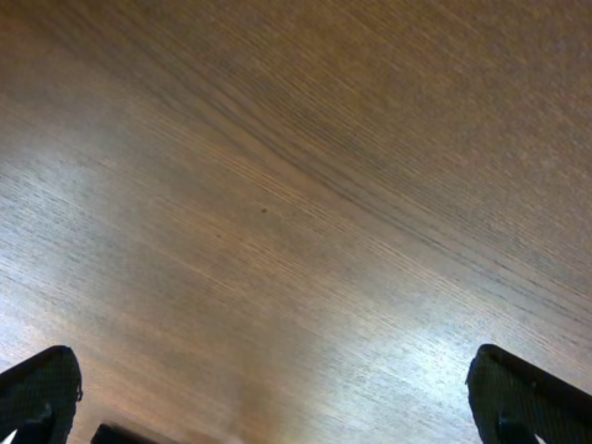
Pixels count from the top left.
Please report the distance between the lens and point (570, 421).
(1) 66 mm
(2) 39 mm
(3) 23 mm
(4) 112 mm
(1)
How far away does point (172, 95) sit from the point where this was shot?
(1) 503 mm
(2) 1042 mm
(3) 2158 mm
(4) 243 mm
(4)
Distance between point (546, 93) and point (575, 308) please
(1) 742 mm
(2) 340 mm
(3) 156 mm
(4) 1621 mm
(3)
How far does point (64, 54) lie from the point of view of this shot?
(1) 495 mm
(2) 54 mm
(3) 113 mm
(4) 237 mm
(4)
